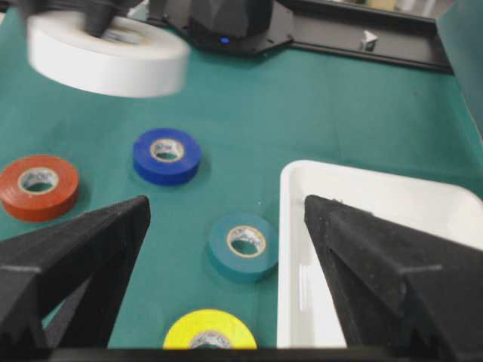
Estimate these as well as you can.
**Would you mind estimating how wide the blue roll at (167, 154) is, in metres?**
about 0.070 m

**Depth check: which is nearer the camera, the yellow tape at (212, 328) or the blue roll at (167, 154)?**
the yellow tape

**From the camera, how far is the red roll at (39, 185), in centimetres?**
about 47.3 cm

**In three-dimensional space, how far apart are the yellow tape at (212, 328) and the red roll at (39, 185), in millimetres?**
about 224 mm

